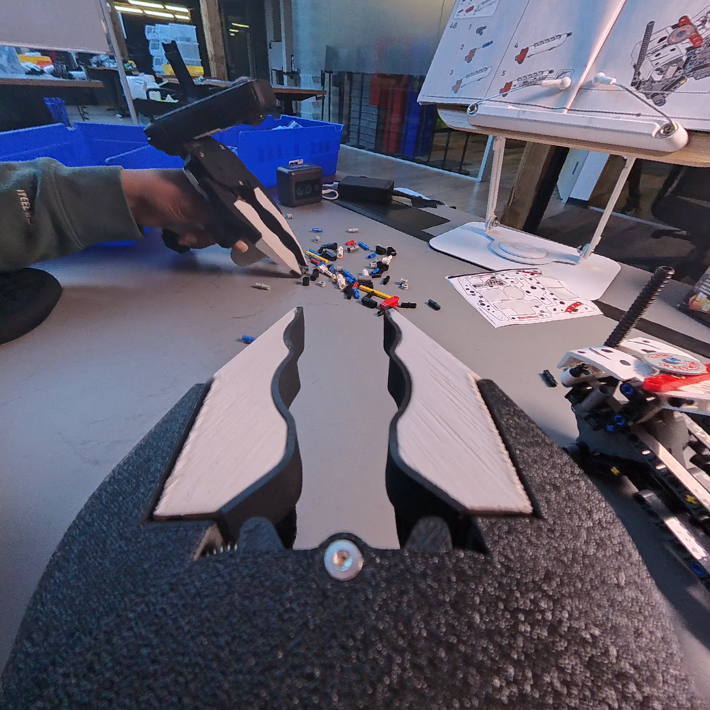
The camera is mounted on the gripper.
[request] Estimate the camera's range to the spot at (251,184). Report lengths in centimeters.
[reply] About 36.3 centimeters.
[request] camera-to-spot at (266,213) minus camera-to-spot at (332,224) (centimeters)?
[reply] About -16.6 centimeters.
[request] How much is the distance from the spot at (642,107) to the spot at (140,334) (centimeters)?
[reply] About 50.1 centimeters.
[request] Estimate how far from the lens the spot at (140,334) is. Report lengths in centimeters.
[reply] About 29.3 centimeters.
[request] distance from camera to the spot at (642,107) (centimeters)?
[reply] About 30.6 centimeters.
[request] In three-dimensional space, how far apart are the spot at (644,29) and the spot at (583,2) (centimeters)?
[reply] About 6.9 centimeters.
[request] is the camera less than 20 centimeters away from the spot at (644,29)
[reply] No.
